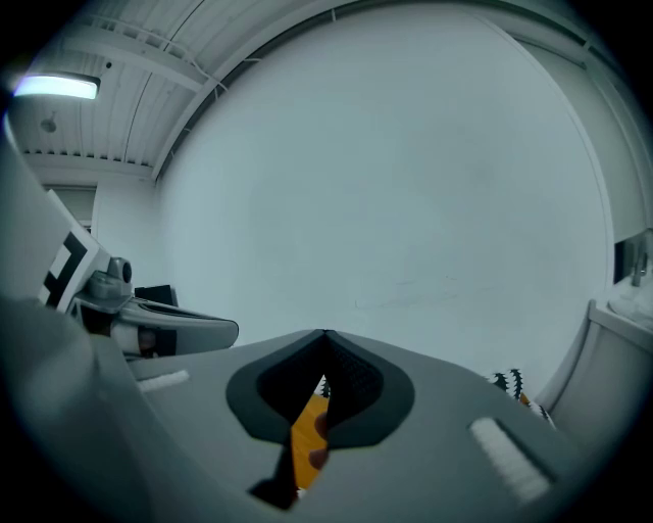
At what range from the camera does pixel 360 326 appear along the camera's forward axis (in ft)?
1.50

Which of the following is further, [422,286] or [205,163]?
[205,163]

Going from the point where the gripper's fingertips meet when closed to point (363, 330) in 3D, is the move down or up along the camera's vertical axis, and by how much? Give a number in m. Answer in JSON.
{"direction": "down", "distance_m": 0.176}

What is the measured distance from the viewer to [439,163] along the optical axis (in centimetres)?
32.9

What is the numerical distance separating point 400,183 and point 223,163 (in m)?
0.95

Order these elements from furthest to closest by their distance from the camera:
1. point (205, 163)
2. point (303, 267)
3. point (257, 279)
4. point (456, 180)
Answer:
point (205, 163), point (257, 279), point (303, 267), point (456, 180)

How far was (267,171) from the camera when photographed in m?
0.58

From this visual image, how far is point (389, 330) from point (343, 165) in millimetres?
525

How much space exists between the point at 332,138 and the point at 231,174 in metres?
0.59

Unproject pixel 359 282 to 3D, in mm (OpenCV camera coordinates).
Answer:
(98, 74, 452)

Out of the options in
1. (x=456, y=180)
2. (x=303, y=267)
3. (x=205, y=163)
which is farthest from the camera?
(x=205, y=163)

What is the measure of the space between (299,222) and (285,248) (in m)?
0.11

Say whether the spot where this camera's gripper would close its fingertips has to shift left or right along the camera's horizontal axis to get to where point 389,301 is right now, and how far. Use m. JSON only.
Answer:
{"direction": "right", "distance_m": 0.187}

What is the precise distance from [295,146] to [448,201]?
0.55 meters

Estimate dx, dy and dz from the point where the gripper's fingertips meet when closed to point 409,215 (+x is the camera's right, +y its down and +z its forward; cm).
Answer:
(23.0, -16.8, 27.3)

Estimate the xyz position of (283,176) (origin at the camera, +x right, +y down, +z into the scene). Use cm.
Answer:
(-16.8, -31.4, 54.5)

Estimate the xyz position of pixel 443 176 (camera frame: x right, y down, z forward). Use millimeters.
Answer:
(313, -219, 329)

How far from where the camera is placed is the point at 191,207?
961 millimetres

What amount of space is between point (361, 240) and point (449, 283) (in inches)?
10.67

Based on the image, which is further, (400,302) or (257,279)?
(257,279)

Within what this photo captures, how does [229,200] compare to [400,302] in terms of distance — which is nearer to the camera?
[400,302]

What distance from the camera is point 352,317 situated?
18.41 inches

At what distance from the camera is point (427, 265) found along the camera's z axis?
370 mm

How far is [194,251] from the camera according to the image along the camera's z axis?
0.95m

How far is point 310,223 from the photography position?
508 mm

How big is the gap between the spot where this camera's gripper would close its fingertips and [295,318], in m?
0.51

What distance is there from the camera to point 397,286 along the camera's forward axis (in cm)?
40.6
